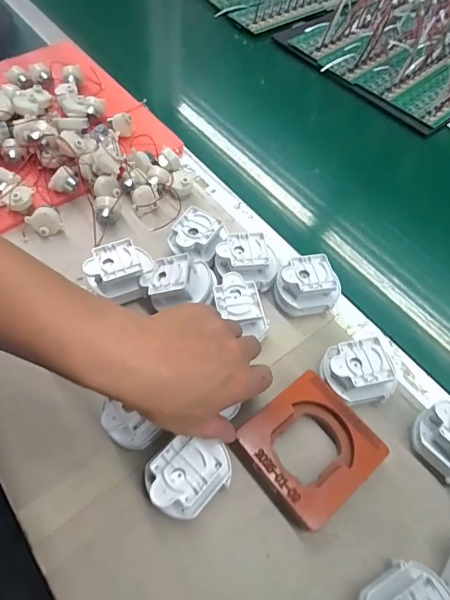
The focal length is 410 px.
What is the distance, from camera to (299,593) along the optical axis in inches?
12.67

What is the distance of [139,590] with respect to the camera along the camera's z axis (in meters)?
0.317

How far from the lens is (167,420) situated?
11.06 inches

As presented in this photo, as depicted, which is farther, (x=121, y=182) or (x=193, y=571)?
(x=121, y=182)

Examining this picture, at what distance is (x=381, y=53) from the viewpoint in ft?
2.418

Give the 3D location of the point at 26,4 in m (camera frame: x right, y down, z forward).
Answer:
(-0.418, -0.621, 0.857)

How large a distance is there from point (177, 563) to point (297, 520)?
0.346 feet

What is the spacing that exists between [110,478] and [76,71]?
0.576 meters

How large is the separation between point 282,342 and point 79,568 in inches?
10.67

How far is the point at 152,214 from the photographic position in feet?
1.728

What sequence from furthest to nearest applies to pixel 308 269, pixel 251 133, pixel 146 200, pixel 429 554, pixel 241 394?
pixel 251 133
pixel 146 200
pixel 308 269
pixel 429 554
pixel 241 394

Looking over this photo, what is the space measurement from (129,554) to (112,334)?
0.646 feet

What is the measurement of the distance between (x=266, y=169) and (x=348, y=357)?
3.059 ft

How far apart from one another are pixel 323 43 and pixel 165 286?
0.622 m

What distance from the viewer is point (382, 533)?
344 millimetres

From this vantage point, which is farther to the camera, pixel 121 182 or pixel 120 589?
pixel 121 182

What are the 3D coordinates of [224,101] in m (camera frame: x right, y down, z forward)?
(-0.002, -0.570, 1.167)

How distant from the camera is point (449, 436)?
0.348 meters

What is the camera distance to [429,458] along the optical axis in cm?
36.2

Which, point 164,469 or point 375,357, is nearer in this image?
point 164,469

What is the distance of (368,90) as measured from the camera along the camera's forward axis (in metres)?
0.706

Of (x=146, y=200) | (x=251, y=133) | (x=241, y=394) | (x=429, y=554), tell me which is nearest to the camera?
(x=241, y=394)

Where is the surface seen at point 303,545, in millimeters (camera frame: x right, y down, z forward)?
(66, 204, 339)
